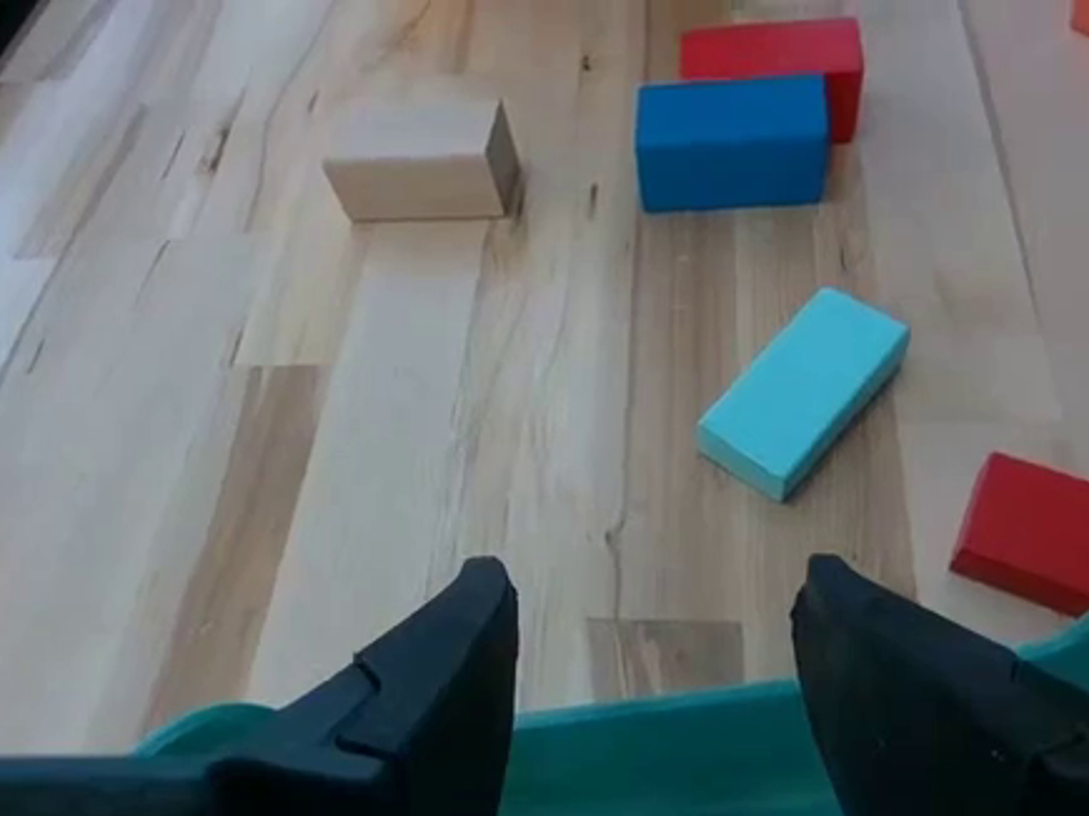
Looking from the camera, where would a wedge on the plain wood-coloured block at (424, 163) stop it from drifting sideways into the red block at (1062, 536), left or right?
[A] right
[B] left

A

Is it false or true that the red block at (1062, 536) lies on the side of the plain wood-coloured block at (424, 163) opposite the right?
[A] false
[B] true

A

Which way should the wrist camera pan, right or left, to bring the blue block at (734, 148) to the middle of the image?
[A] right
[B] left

A

